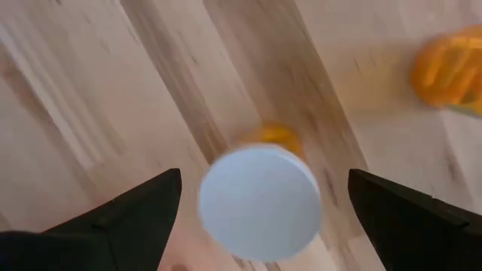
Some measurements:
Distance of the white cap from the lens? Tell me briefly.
Close to 8.5 centimetres.
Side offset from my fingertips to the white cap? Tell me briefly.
Just about 0.5 centimetres to the left.
